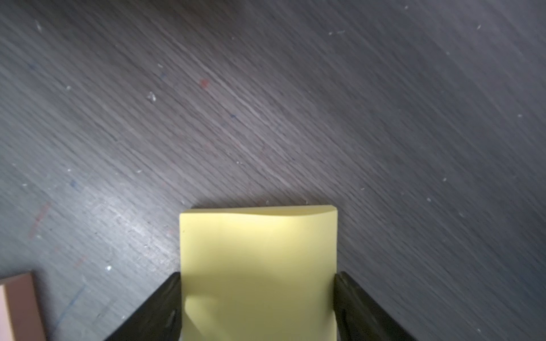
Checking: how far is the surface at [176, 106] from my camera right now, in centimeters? 9.5 cm from the camera.
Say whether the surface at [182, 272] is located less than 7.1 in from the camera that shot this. yes
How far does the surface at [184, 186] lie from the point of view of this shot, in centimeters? Close to 9.6 cm.
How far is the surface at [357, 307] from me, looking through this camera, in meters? Close to 0.071 m.
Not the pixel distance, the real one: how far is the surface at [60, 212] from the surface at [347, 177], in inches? Roughly 5.7 in.
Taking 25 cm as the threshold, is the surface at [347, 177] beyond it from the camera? no
